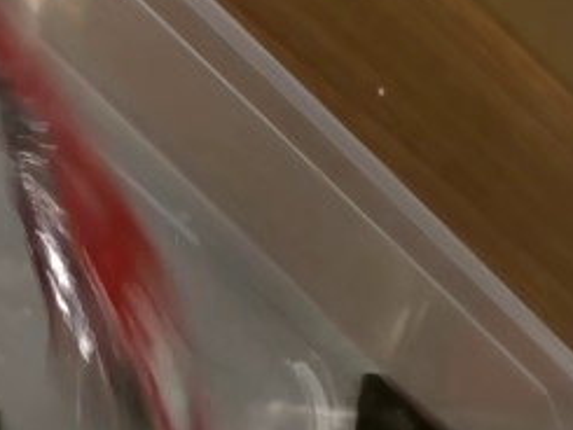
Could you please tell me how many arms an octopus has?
An octopus has eight arms.
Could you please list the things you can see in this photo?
I can see a clear plastic container, a blurry red item with a shiny, crinkled surface, a dark object at the bottom edge, and a brown wooden surface.
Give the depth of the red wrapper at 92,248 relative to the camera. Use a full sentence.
Relative to the camera, the red wrapper at 92,248 sits at a depth of 0.264m.
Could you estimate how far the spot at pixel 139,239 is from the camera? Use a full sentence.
The photo places the spot at pixel 139,239 at a depth of 0.274m.
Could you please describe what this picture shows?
It is a blurry close-up of a see-through plastic container on a brown wooden surface, with a shiny red item on the left and a dark object at the bottom edge.
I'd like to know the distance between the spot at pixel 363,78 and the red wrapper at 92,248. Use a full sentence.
A straight line from the spot at pixel 363,78 to the red wrapper at 92,248 would be 0.156m long.
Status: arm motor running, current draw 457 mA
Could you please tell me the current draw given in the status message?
457 mA
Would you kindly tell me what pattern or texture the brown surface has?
A streaky wood grain
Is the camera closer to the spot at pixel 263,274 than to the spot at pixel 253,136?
no
